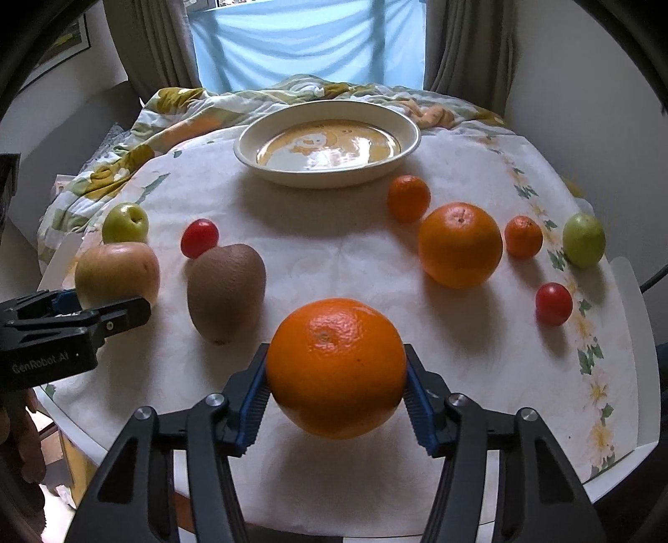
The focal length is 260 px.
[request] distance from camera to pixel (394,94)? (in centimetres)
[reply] 81.3 cm
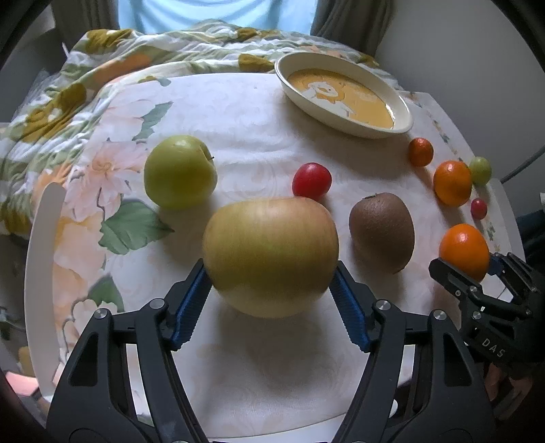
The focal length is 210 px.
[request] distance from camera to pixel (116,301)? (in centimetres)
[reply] 11.3 cm
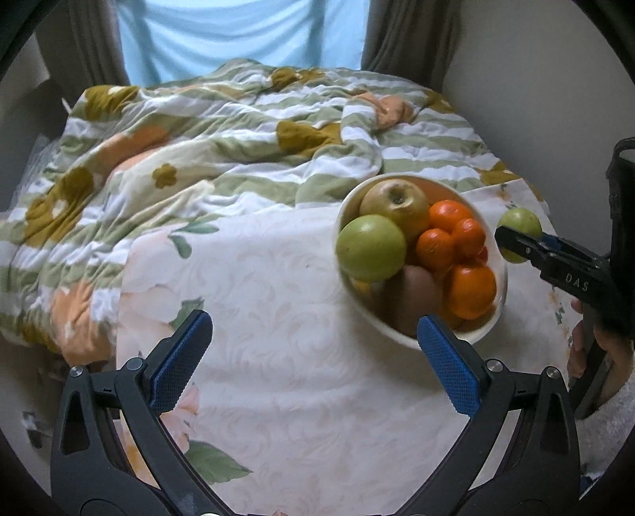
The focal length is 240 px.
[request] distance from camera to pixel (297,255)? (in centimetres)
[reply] 24.5 cm
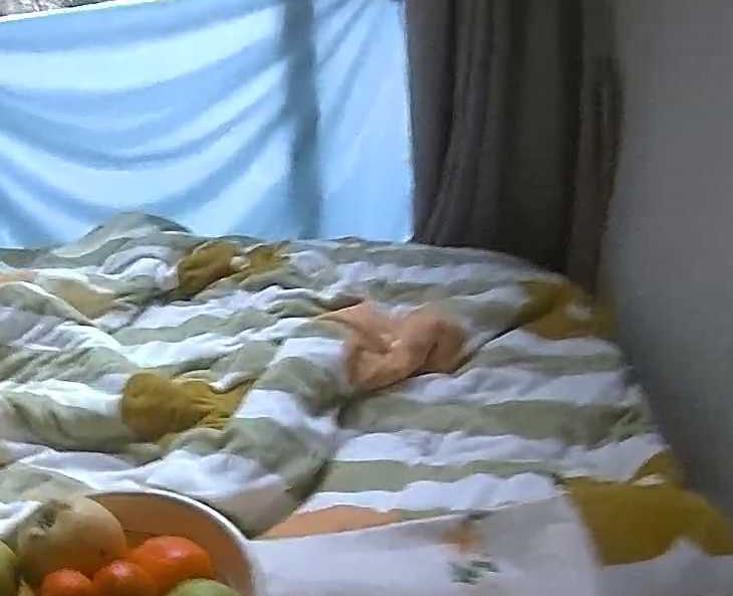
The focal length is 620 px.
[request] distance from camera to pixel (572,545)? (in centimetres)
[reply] 39.8 cm
